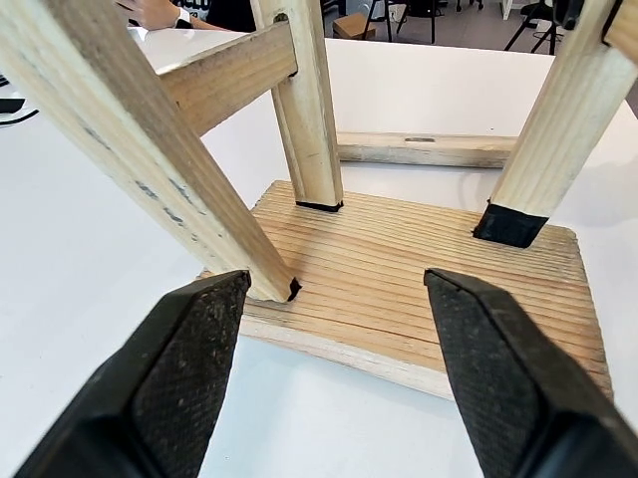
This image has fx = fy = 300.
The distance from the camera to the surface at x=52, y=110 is 9 cm.
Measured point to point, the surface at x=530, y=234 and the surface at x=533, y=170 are 4 cm apart.
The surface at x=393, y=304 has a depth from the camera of 18 cm.
